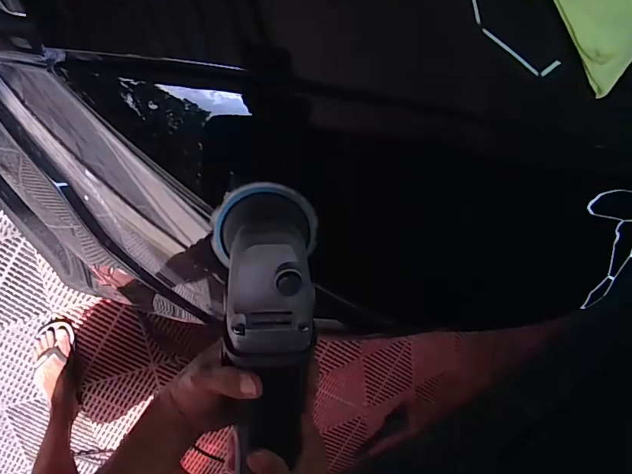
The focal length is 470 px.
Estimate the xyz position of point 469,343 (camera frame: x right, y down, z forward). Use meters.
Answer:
(0.599, 0.390, 1.693)

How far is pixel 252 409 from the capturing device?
1.159 feet

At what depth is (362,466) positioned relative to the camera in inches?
56.70

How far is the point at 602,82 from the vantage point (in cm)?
40.1

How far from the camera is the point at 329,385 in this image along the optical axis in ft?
4.354

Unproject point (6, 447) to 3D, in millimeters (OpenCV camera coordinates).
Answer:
(-740, 537, 895)

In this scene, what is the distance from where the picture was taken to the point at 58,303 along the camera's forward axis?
93.8 centimetres

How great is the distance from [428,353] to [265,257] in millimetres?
1366

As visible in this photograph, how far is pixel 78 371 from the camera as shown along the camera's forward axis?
3.146ft

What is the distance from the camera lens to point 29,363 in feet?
2.960

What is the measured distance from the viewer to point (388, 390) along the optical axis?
4.784ft

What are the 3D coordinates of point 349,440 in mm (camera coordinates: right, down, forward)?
(132, 638, 1394)

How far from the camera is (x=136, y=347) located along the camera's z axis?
104.7cm
